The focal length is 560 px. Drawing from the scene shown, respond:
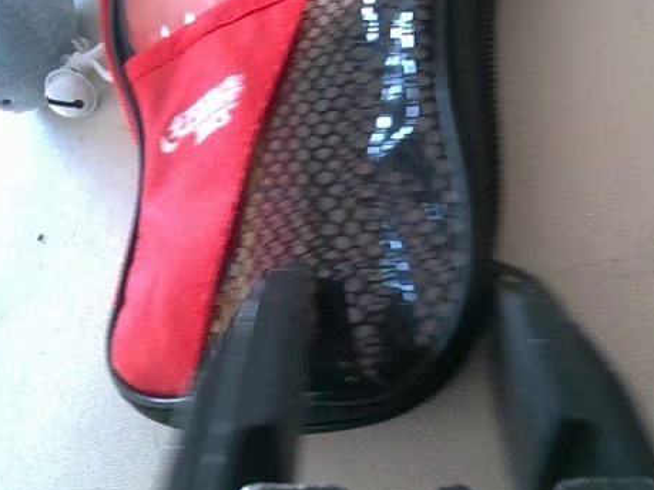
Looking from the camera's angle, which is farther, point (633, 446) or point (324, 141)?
point (324, 141)

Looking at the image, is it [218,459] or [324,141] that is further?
[324,141]

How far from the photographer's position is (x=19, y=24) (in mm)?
225

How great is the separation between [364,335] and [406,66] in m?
0.052

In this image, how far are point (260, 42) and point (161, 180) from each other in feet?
0.139

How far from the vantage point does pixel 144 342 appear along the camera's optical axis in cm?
12.8

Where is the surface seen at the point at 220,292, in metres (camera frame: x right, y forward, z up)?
(-0.023, 0.120, -0.010)

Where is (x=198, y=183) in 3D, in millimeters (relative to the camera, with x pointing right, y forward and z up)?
(-30, 132, 14)

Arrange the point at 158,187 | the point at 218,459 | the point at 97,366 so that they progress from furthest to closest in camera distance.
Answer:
the point at 97,366 → the point at 158,187 → the point at 218,459

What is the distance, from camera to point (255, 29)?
138 mm

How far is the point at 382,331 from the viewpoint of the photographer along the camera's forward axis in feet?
0.325

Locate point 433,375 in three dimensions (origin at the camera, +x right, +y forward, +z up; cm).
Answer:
(1.8, 9.6, -2.2)

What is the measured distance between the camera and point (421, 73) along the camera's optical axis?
0.107 m

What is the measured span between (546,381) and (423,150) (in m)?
0.048

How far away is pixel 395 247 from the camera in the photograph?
0.101 metres

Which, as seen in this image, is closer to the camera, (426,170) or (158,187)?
(426,170)

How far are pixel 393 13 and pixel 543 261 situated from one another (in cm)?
6.2

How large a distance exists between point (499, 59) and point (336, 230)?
69 millimetres

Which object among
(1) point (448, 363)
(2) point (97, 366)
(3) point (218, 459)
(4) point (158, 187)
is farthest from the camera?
(2) point (97, 366)

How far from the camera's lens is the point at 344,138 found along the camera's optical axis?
0.112m

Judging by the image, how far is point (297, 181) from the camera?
11.5cm

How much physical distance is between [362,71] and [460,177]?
32 mm

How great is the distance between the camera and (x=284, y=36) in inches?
5.10
